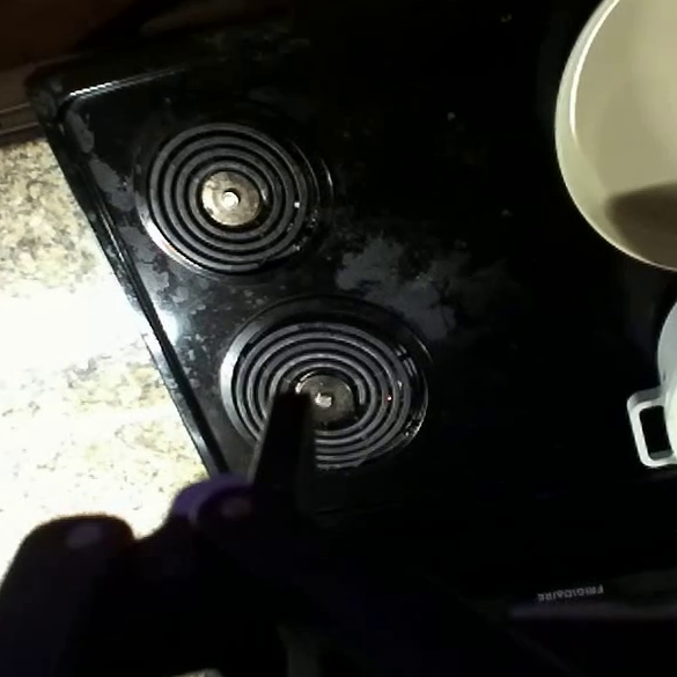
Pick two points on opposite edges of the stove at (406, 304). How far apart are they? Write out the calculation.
True size ≈ 58.4 cm
Edges: (308, 4), (491, 561)
Size in pixels = √((491 − 308)² + (561 − 4)²) = 586 px
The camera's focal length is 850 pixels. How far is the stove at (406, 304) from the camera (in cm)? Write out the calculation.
Distance from the camera = focal length × true size ÷ size in pixels = 850 × 58.4 ÷ 586 = 84.7 cm
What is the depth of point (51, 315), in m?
0.94
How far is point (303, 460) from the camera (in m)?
0.14
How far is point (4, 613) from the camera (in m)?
0.09
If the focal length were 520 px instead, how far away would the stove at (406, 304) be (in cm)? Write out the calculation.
Distance from the camera = focal length × true size ÷ size in pixels = 520 × 58.4 ÷ 586 = 51.8 cm
